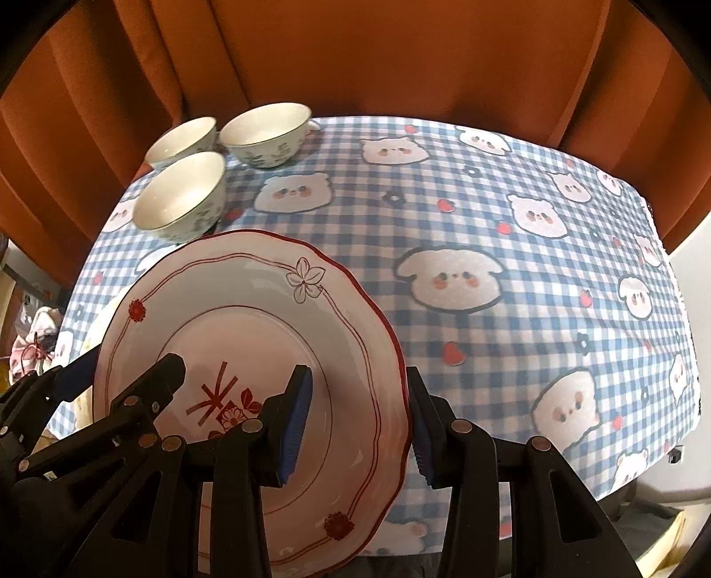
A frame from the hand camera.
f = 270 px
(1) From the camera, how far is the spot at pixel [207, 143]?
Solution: ~30.7cm
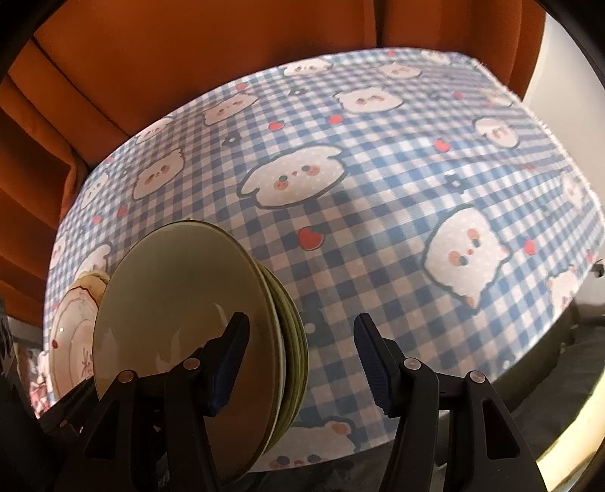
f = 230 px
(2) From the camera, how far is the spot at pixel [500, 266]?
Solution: ~16.4cm
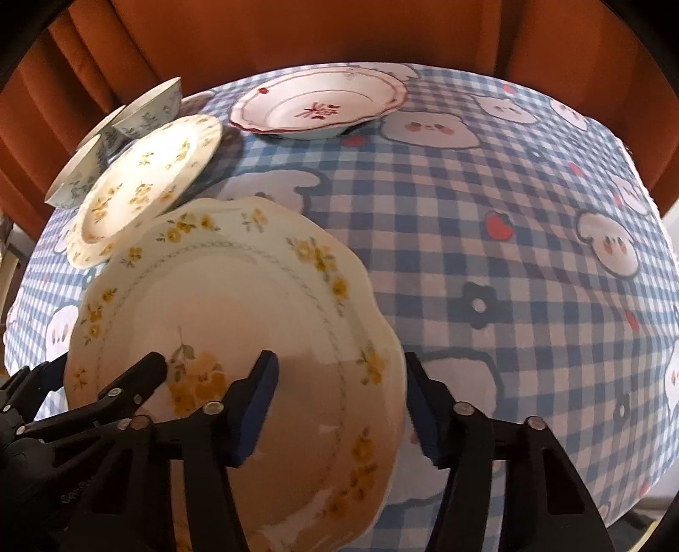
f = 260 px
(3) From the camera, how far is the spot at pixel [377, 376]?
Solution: ~9.4cm
